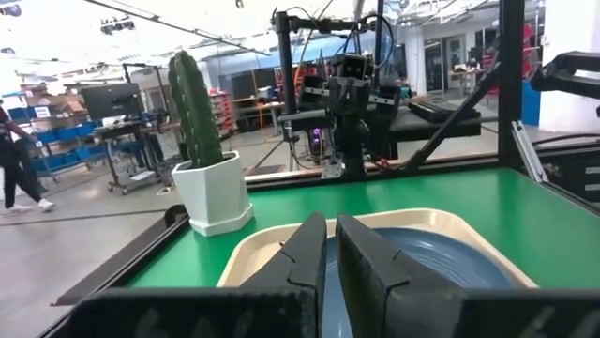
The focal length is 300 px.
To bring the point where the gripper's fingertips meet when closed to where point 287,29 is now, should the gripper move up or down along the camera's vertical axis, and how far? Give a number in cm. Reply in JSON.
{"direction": "up", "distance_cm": 58.1}

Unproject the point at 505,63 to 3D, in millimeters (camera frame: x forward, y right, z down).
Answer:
(677, 458, -245)

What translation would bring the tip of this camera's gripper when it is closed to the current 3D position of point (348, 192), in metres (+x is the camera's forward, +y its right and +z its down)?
(0.637, 0.102, 0.032)

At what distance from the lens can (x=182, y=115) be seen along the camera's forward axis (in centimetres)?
61.2

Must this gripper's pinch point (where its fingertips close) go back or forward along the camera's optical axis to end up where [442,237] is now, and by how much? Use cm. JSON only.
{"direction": "forward", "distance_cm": 30.7}

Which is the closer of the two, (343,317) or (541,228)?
(343,317)

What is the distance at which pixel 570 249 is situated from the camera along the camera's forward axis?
41.1 centimetres

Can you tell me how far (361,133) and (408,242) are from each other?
350 millimetres

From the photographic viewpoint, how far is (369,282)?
6.7cm

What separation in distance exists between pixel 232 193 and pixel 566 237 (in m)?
0.571

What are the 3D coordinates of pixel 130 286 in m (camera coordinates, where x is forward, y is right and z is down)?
(0.492, -0.281, 0.187)

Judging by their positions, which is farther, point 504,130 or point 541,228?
point 504,130

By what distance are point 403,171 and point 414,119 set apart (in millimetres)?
479

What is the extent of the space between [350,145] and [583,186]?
651 mm

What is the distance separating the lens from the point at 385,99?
0.586 m

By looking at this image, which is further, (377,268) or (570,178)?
(570,178)

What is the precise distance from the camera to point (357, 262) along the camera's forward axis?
0.245ft

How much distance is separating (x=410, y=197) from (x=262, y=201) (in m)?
0.362

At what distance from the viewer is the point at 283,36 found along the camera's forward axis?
1197mm

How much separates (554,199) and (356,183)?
0.409m

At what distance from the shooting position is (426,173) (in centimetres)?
79.4

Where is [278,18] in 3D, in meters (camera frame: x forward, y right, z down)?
(1.182, -0.092, -0.601)

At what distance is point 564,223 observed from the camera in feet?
1.544

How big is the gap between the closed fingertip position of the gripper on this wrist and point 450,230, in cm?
45.1

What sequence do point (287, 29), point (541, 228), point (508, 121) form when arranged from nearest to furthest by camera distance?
point (541, 228)
point (508, 121)
point (287, 29)

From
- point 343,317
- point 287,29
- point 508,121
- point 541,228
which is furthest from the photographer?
point 287,29

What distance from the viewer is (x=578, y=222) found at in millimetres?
467
